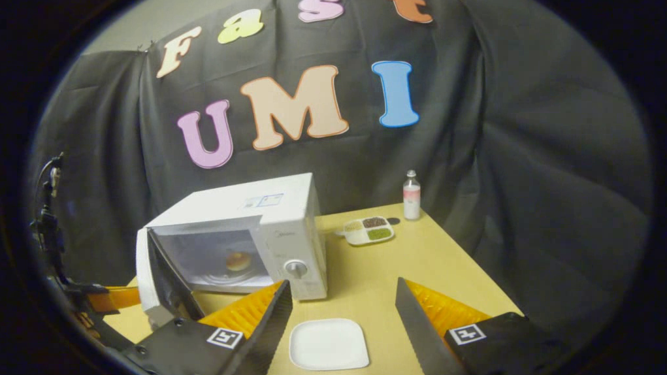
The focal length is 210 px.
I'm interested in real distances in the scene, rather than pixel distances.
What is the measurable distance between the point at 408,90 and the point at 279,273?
791 millimetres

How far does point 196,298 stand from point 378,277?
19.99 inches

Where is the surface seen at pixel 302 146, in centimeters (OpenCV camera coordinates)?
(-11.8, -17.8, 77.0)

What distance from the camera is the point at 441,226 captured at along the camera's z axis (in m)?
0.90

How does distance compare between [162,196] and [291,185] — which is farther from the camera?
[162,196]

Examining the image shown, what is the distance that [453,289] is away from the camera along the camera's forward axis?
35.9 cm

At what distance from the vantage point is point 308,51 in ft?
2.10

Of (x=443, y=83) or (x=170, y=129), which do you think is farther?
(x=170, y=129)

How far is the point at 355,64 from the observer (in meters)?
0.66

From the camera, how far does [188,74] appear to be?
636 millimetres

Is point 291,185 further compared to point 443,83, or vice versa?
point 443,83

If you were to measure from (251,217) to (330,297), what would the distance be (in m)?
0.27

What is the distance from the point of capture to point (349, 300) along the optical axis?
1.318 feet

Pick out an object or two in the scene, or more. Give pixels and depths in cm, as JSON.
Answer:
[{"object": "white plate", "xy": [329, 345], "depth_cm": 28.1}, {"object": "bun", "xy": [238, 259], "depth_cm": 51.4}, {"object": "microwave", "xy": [262, 218], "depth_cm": 34.3}]

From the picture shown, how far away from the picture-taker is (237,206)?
1.354ft

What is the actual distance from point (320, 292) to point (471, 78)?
3.296 ft

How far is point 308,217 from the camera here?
14.59 inches

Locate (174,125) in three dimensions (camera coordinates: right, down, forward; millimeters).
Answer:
(-735, -332, 715)
